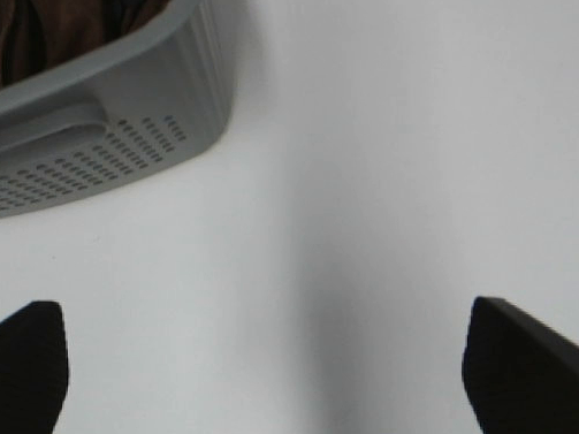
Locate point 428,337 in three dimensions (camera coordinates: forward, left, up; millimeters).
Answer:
(376, -89, -78)

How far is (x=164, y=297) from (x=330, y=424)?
0.441 feet

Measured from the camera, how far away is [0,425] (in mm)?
93

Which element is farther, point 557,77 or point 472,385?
point 557,77

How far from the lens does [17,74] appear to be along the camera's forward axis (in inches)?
13.47

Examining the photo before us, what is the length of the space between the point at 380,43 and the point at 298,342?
0.220m

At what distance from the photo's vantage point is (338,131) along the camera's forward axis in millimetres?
401

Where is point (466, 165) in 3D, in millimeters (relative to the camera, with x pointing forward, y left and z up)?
(396, -122, 36)

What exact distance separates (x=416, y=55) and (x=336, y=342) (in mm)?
210

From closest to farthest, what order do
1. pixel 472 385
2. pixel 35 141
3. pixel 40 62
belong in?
pixel 472 385, pixel 35 141, pixel 40 62

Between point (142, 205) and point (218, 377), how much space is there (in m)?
0.127

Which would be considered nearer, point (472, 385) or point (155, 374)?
point (472, 385)

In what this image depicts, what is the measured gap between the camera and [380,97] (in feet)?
1.330

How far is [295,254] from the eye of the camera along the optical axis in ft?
1.266

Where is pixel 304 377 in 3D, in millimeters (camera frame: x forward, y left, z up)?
(371, -9, -102)

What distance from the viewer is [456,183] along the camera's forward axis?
1.294 ft

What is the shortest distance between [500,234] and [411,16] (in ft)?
0.552

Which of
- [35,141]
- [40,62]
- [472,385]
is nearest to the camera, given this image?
[472,385]

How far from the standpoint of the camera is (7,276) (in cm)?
38.5

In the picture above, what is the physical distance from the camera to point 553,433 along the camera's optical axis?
94 millimetres

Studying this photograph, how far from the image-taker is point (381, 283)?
0.382 metres

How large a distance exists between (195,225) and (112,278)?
6.6 centimetres

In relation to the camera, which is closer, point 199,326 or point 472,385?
point 472,385
